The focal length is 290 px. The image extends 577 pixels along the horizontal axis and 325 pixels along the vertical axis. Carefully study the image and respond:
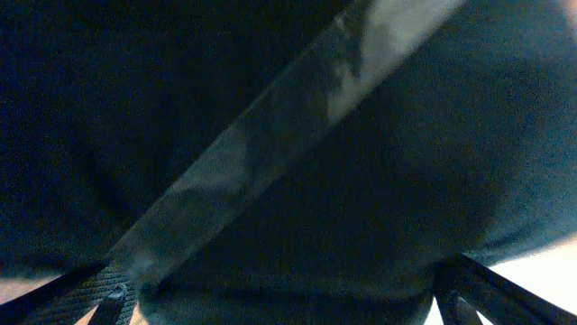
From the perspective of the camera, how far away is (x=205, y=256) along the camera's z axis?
0.329 feet

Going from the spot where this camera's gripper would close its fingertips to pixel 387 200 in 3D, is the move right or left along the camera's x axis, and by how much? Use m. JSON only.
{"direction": "right", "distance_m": 0.033}

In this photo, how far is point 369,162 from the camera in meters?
0.09

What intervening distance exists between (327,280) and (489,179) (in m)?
0.06

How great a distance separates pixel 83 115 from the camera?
93 millimetres

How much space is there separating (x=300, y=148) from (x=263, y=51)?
0.03m

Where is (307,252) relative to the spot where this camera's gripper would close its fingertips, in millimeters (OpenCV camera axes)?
(8, -4, 4)

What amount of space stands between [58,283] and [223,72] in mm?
69

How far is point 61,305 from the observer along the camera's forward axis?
66 millimetres

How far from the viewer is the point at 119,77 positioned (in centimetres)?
9.1

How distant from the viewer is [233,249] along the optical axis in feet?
0.33

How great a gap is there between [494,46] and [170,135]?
0.334ft

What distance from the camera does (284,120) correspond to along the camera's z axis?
0.300ft

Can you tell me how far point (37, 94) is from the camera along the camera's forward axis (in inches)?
3.58

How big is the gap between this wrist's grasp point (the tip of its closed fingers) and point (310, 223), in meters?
0.02

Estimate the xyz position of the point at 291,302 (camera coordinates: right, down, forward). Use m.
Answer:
(0.002, 0.050, 0.102)

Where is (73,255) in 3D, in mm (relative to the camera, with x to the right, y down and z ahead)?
(-75, 33, 103)

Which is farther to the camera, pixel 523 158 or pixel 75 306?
pixel 523 158

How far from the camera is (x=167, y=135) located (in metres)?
0.09

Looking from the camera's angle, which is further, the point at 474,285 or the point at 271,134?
the point at 271,134

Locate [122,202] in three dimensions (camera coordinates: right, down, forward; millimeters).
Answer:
(-55, 14, 98)

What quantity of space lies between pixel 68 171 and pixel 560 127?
0.16 metres

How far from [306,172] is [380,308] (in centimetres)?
5.5

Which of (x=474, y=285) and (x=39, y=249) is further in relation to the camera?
(x=39, y=249)
